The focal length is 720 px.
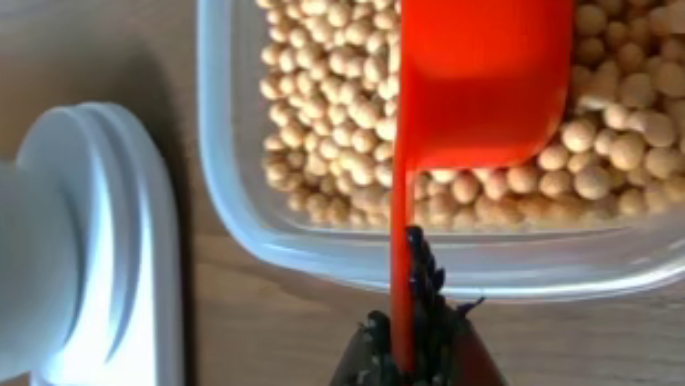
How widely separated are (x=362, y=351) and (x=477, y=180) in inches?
2.81

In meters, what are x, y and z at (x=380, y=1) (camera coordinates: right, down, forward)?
(0.010, -0.049, 0.180)

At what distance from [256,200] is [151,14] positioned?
228 mm

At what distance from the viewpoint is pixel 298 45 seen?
8.03 inches

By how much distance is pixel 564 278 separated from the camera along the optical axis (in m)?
0.124

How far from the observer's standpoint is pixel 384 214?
17.4cm

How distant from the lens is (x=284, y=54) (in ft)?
0.673

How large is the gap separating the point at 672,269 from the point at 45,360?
33.1 centimetres

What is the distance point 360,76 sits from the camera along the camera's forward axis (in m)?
0.185

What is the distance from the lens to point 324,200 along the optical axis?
0.193 meters

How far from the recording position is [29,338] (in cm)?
34.0

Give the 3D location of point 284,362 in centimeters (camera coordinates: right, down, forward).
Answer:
(-2.3, 6.8, 30.2)

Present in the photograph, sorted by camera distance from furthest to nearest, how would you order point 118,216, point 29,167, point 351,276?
point 29,167 → point 118,216 → point 351,276

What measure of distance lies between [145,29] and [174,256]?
129mm

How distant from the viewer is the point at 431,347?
84mm

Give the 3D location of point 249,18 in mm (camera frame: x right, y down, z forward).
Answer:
(-27, -51, 209)

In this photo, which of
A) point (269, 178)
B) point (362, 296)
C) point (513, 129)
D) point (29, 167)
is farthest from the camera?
point (29, 167)

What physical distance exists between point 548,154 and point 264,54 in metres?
0.099

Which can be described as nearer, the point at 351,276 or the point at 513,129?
the point at 513,129

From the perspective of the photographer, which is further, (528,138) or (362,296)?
(362,296)

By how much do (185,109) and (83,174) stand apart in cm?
5.7

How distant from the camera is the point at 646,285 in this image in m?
0.117

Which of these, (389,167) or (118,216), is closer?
(389,167)
